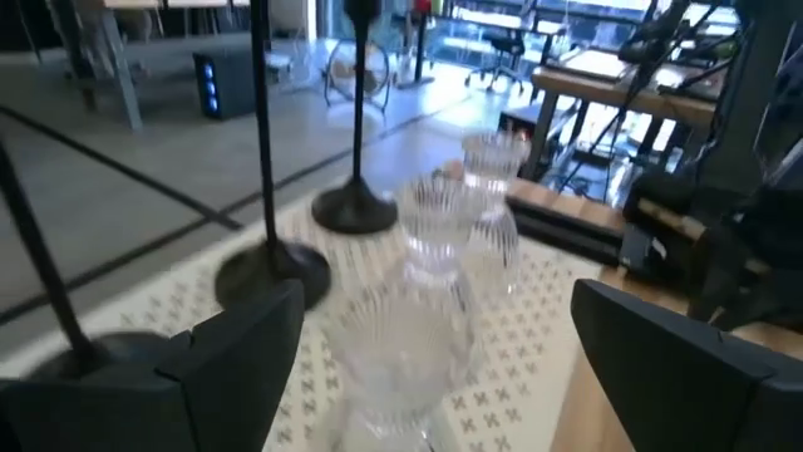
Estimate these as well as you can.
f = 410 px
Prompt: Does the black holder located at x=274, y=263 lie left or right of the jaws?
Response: left

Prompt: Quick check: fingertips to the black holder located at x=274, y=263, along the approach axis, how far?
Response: about 0.129 m

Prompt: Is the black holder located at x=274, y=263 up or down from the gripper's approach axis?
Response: down

